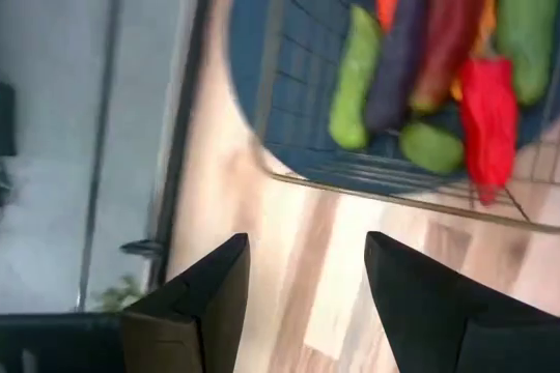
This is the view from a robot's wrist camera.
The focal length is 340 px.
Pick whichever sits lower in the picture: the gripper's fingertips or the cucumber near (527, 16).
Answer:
the gripper's fingertips
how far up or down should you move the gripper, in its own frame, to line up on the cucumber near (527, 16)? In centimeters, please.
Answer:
up 9.4 cm
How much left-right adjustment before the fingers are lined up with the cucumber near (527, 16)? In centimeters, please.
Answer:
right 18.2 cm
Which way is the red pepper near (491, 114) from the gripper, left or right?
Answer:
right
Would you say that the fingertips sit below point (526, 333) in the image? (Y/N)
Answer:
N
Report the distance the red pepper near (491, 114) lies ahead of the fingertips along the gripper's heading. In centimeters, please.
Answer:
roughly 17.4 cm
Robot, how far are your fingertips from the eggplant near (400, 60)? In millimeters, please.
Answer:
roughly 223 mm
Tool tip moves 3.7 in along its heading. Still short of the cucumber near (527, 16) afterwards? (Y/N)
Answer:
Y
